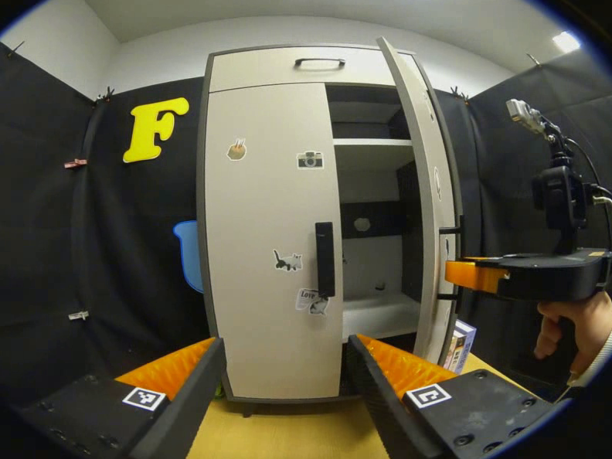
In this image, is the surface at (345, 344) over 300 mm away from the camera? True or false?
true
In this image, is the shoe cabinet @ (267, 236) over 1000 mm away from the camera? True or false?
false
In this image, is the bare shelves @ (379, 314) over 200 mm away from the camera? True or false?
true
In this image, is the surface at (141, 153) over 400 mm away from the camera? True or false?
true
In this image, is the surface at (316, 312) over 900 mm away from the camera? True or false?
false
In this image, is the surface at (248, 384) over 660 mm away from the camera? True or false?
false
Camera-to-surface at (265, 304) range?
454 mm
Tell me the distance from the viewpoint to the surface at (458, 334).
558 mm
